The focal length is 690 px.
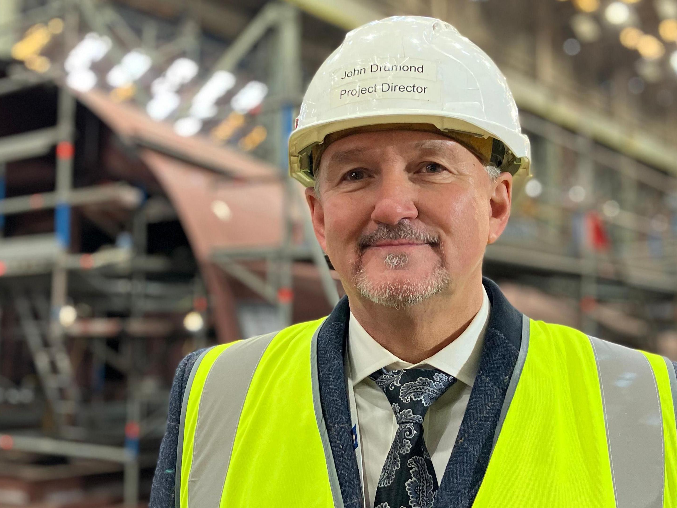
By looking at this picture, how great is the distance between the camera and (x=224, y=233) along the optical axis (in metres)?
6.86

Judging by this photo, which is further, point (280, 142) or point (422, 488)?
point (280, 142)

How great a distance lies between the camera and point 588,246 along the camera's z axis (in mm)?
8695

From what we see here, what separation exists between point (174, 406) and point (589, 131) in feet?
65.0

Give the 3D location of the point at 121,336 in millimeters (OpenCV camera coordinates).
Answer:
(-2704, 1026, 8515)

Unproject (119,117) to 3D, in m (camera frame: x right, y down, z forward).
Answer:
(-2.21, -1.38, 6.91)

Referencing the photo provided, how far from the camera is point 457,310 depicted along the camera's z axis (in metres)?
1.68

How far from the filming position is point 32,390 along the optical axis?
33.8 feet

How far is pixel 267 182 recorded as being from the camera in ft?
22.8

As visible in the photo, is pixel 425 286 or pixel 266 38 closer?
pixel 425 286

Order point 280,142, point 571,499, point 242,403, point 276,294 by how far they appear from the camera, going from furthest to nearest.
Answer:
point 280,142, point 276,294, point 242,403, point 571,499

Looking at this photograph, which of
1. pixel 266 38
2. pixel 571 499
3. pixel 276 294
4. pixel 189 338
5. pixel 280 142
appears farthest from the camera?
pixel 266 38

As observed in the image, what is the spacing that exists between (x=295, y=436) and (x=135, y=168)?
6.65m

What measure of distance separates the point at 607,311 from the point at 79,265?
9112mm

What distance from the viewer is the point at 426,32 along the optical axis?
1.77m

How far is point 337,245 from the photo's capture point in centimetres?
168

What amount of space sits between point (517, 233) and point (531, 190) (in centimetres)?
184

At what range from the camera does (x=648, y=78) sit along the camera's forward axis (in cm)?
2081

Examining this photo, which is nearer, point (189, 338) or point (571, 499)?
point (571, 499)

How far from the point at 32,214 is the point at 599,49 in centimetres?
1467

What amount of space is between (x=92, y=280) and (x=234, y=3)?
23.7 feet

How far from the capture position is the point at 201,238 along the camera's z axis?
6.52m

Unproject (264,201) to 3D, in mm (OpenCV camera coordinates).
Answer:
(-900, -640, 8395)
